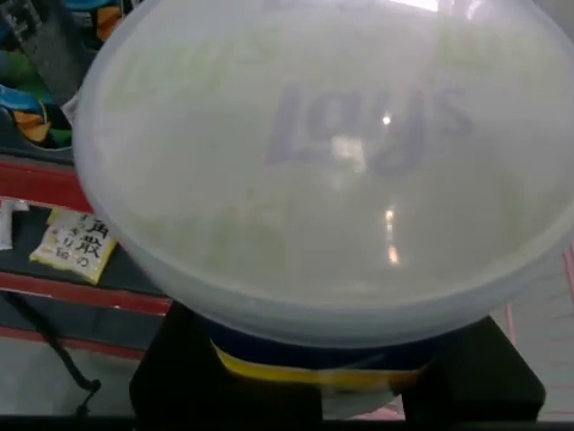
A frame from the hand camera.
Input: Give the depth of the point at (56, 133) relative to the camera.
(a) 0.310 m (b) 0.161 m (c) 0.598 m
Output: a
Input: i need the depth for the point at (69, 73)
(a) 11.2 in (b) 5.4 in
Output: a
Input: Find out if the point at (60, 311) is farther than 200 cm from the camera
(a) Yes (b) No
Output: b
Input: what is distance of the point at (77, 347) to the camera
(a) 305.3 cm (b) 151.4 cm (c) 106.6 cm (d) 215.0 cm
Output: c
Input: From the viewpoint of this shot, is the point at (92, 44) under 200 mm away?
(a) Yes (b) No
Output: b
